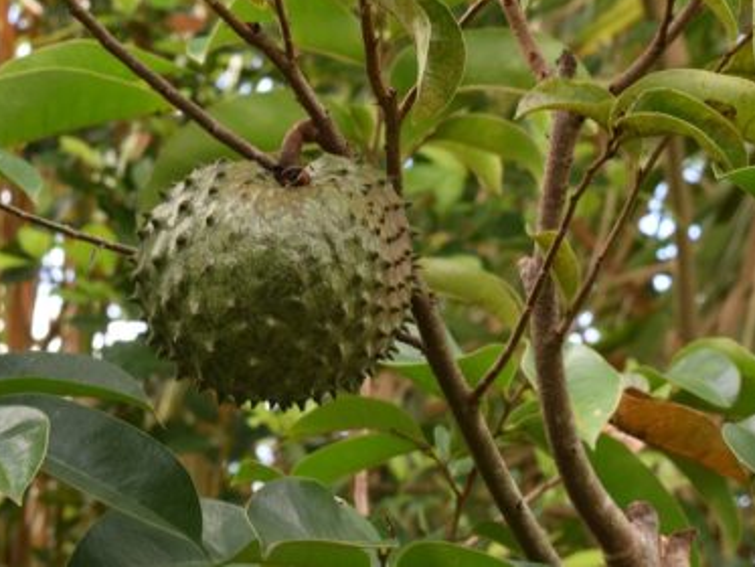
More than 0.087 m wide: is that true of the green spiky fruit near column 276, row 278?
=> Yes
